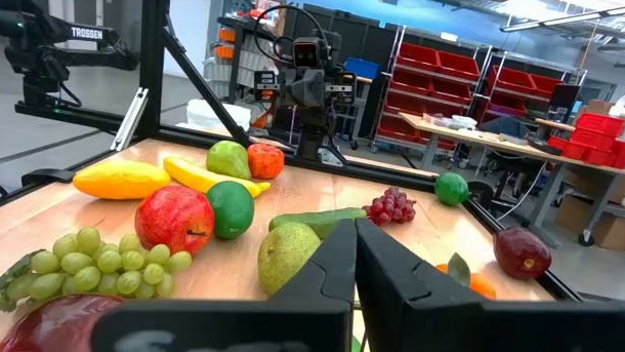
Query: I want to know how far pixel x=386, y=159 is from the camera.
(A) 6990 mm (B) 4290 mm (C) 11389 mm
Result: (B)
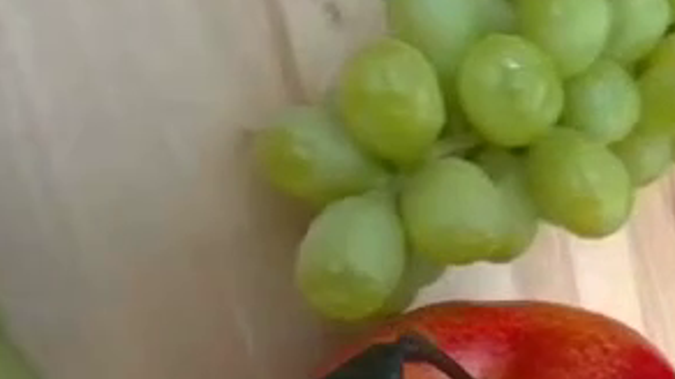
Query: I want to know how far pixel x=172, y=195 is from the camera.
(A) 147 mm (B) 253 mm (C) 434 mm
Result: (A)
